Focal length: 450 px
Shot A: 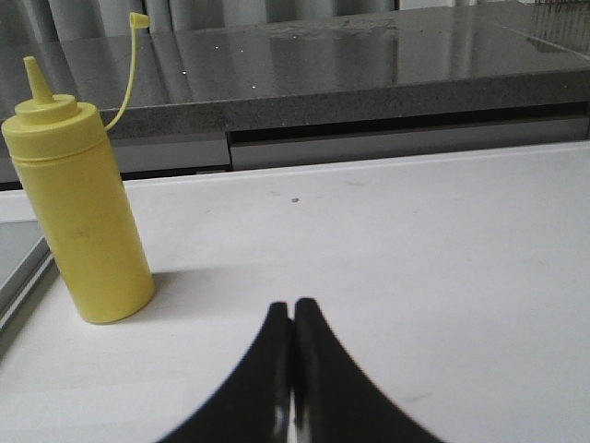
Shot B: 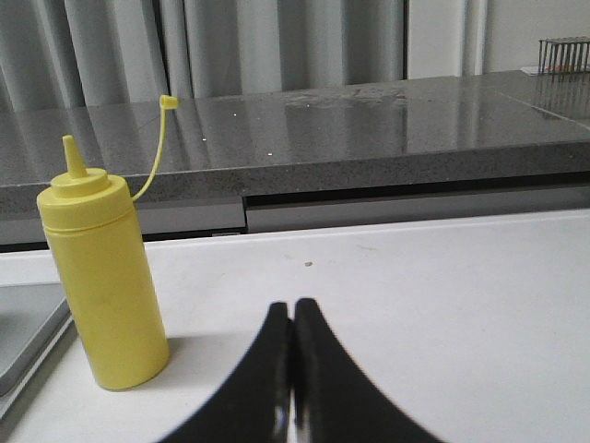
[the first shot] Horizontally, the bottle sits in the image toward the left.
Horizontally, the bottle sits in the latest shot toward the left.
